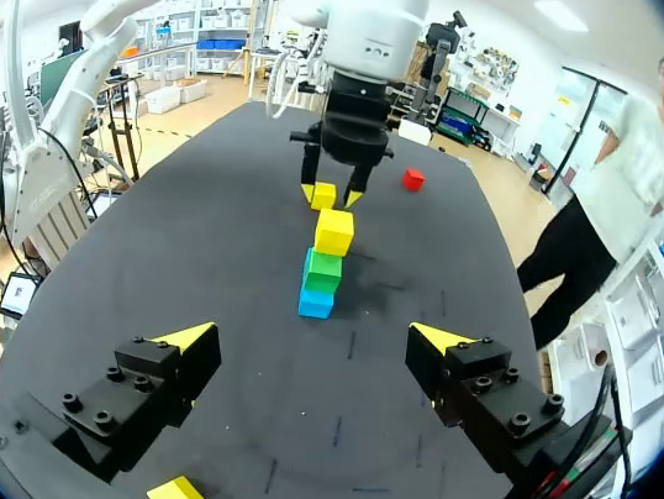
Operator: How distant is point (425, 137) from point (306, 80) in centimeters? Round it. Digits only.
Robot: 242
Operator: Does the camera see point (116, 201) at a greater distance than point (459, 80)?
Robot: No.
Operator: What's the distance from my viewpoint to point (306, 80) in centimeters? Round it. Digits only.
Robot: 25
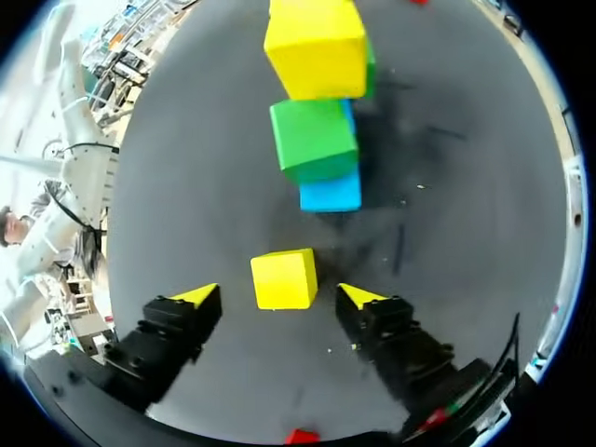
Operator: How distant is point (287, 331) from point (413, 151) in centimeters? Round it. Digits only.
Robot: 15
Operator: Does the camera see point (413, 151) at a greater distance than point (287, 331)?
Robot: No.
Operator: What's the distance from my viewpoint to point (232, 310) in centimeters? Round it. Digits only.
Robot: 14
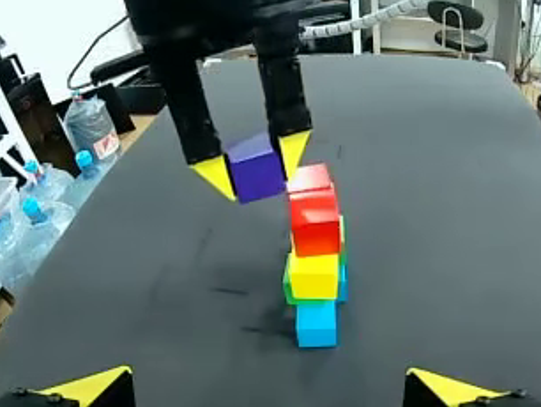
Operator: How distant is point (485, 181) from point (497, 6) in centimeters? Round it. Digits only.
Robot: 279
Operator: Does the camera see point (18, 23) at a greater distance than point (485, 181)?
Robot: Yes.
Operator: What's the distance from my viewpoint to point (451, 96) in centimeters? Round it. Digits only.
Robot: 58
